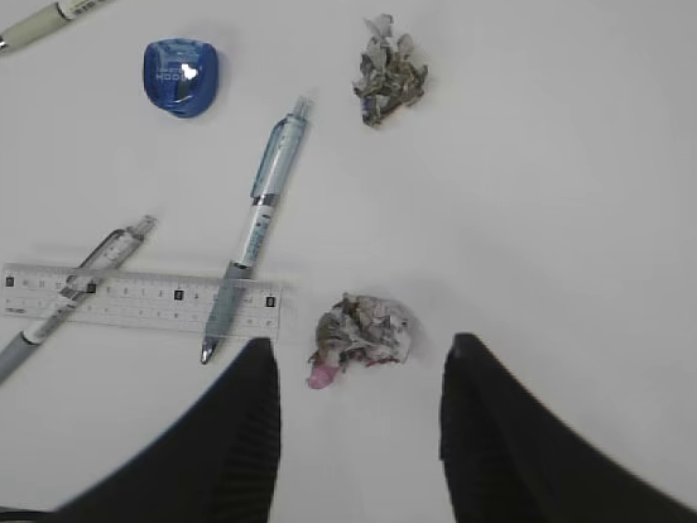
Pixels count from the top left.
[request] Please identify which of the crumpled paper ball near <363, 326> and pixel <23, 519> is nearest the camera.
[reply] Should be the crumpled paper ball near <363, 326>.
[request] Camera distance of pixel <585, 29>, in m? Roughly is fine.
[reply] Approximately 0.30 metres.
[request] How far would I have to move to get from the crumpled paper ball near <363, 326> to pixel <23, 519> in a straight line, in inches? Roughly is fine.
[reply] roughly 9 inches
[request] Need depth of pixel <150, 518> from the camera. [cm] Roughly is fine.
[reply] Approximately 7 centimetres.
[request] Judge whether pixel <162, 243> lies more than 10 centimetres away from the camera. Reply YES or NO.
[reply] YES.
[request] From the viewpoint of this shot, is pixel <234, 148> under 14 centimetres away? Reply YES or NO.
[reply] NO.
